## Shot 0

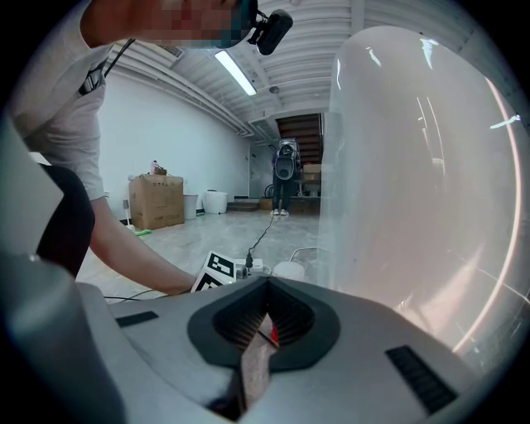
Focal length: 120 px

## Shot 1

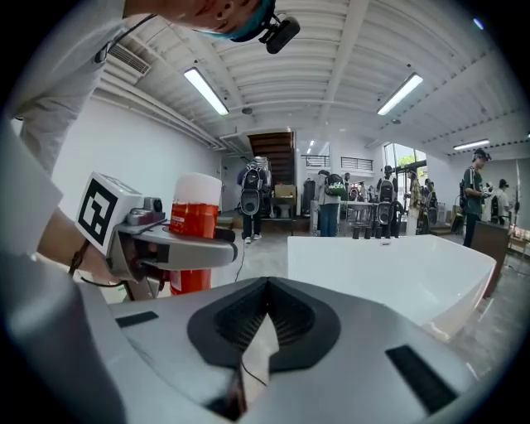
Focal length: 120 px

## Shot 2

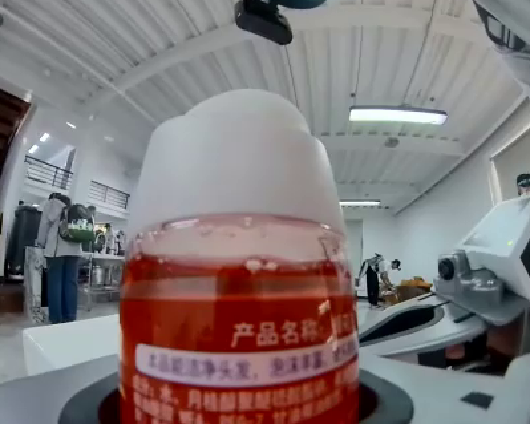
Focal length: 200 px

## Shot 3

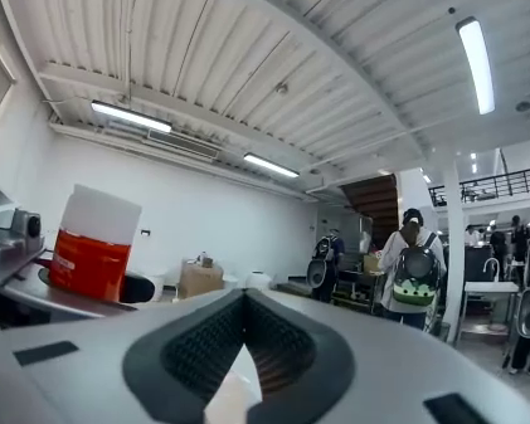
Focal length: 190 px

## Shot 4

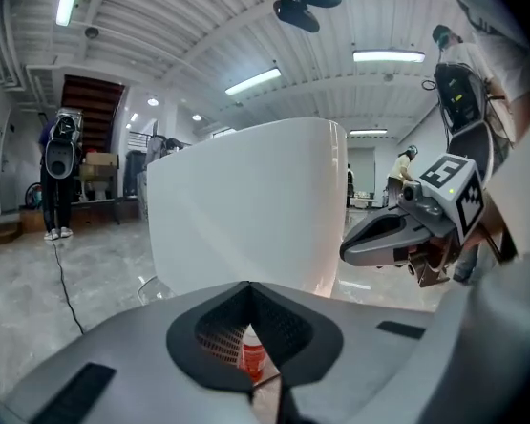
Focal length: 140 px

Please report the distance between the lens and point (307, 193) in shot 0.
3.17 m.
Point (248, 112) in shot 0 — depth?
3.13 m.
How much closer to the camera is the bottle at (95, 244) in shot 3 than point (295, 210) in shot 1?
3.25 m.
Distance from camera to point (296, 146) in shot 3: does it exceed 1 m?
Yes.
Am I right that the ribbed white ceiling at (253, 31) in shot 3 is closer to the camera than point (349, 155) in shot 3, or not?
Yes.
